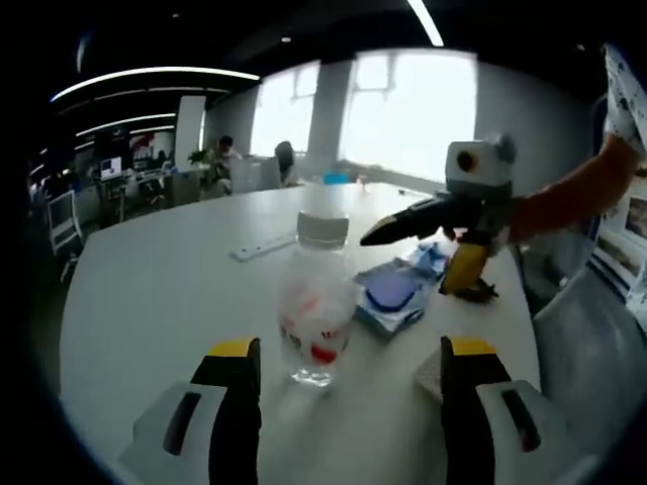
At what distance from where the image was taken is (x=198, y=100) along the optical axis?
3380mm

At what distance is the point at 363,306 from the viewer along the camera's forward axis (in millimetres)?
288

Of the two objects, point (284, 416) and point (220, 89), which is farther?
point (220, 89)

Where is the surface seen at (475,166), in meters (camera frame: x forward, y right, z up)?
(0.181, 0.136, 0.086)

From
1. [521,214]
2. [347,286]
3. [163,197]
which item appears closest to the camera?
[347,286]

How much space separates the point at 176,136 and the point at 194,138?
1.737ft

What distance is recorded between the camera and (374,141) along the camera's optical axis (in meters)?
2.565

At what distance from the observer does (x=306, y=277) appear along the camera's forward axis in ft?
0.435

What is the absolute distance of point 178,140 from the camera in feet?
11.316

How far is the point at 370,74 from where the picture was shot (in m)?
2.238

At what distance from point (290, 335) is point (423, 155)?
261.9 centimetres

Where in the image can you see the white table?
[152,293]

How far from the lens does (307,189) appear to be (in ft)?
3.931

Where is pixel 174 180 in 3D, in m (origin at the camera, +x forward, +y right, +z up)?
(2.000, -2.180, 0.882)

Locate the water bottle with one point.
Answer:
[316,303]

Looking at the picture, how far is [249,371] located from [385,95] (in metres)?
3.052

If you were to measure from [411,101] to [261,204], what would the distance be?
7.868ft

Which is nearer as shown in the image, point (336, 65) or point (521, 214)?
point (521, 214)

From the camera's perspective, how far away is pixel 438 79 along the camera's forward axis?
179.1 centimetres
